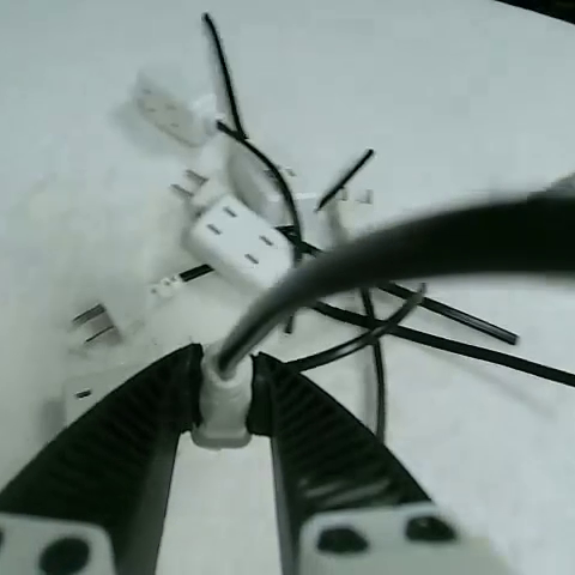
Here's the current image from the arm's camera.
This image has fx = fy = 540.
- Give the true size of the white plug at (174, 102) along its longest axis. [cm] Return JSON.
- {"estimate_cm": 5.2}
- What's the grasp width for the white plug at (174, 102) in cm? Return JSON.
- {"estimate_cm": 3.3}
